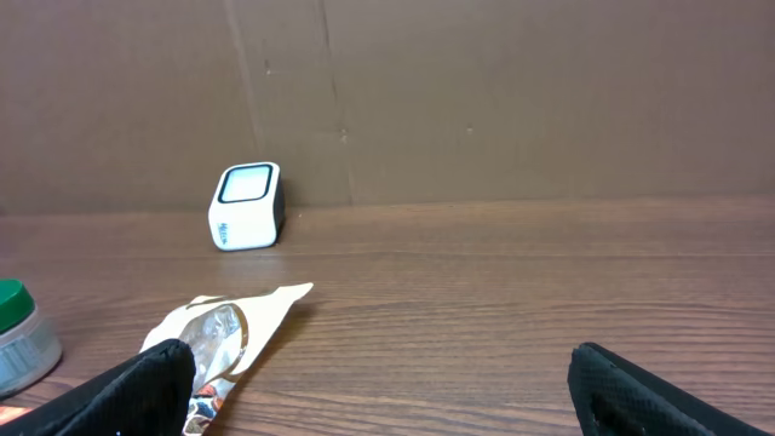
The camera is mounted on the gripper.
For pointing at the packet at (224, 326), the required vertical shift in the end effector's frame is down.
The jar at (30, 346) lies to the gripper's left.
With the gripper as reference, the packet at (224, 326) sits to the left.
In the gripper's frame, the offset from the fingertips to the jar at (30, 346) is 31.0 cm left, 17.4 cm down and 18.8 cm forward.
